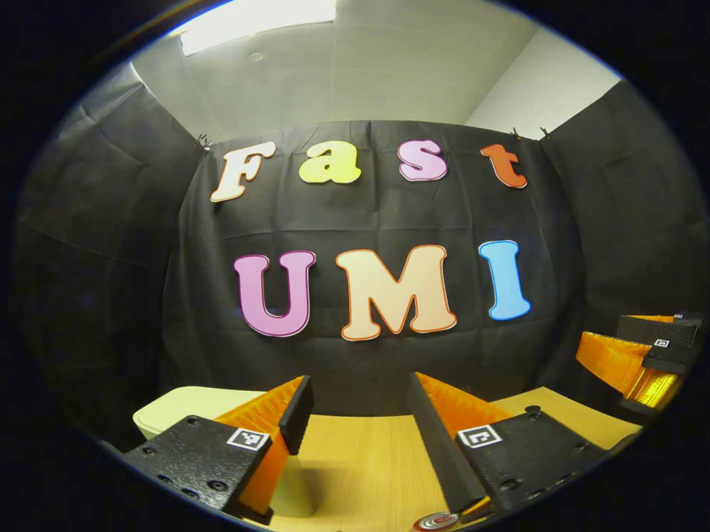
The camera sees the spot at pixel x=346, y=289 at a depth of 27.3 inches.
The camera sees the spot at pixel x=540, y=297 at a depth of 23.2 inches.
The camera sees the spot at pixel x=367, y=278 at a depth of 27.2 inches.
